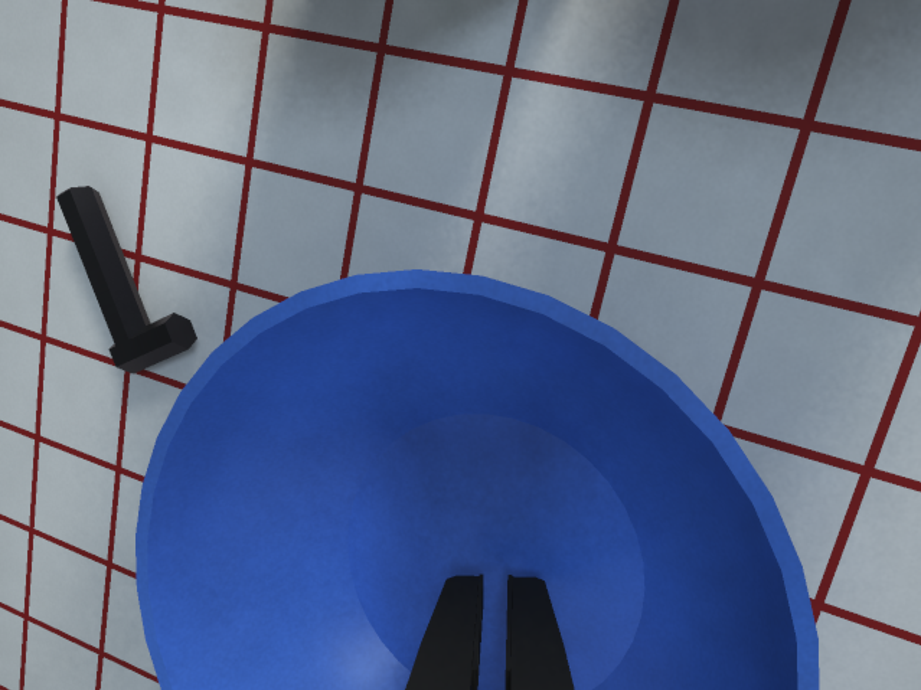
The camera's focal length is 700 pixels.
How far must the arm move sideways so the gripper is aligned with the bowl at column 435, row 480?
Left 13mm.
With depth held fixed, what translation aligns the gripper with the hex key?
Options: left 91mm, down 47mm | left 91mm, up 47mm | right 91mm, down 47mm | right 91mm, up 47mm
left 91mm, up 47mm
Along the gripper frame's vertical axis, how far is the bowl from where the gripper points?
Up 14mm.
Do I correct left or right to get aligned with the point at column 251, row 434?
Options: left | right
left
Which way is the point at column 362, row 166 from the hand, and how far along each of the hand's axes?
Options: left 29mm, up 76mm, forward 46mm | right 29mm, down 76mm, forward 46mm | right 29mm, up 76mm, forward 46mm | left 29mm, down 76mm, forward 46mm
left 29mm, up 76mm, forward 46mm
